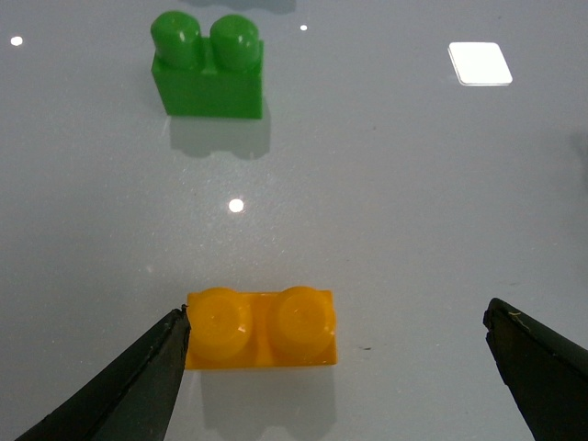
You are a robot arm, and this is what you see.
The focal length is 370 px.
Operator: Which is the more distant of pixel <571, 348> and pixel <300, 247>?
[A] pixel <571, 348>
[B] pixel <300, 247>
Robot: B
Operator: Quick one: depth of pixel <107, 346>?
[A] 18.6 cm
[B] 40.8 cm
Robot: A
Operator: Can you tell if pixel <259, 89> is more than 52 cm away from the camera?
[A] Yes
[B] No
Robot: B
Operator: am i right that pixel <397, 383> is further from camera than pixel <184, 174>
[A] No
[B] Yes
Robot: A
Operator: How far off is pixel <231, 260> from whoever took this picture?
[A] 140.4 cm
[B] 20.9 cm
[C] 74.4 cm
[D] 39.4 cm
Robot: B
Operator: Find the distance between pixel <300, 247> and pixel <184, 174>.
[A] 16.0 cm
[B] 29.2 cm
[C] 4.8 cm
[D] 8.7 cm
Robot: D
